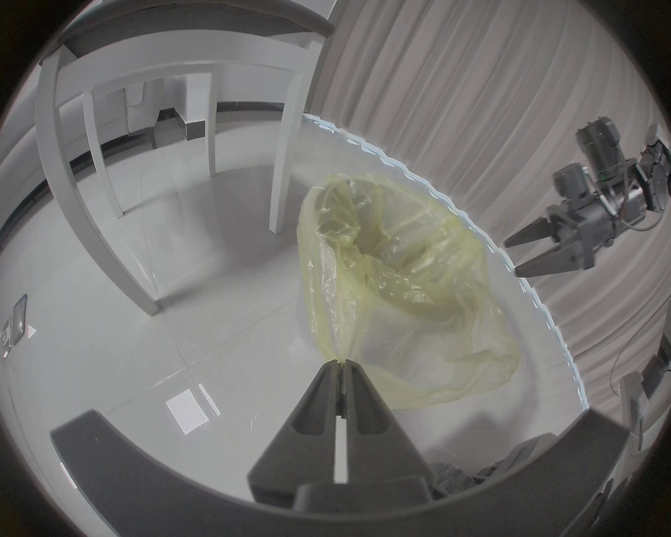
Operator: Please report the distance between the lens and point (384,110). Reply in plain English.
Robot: The estimated depth of point (384,110) from the camera is 1.074m.
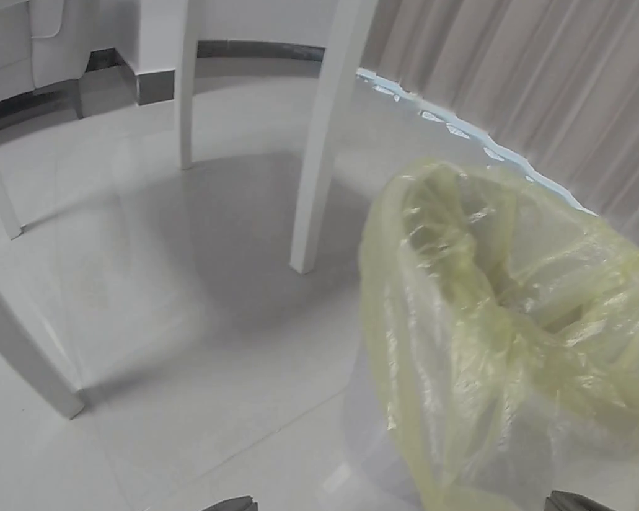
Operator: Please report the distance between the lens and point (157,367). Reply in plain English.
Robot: The estimated depth of point (157,367) from the camera is 0.326m.
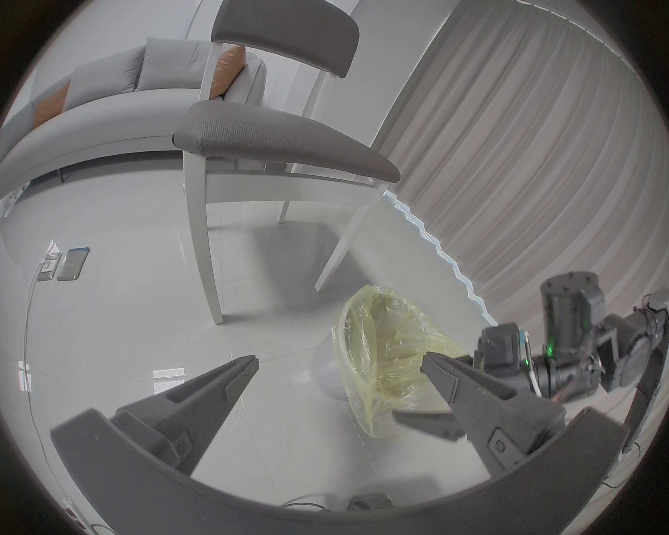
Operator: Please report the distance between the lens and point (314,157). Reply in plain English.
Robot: The estimated depth of point (314,157) from the camera is 0.201m.
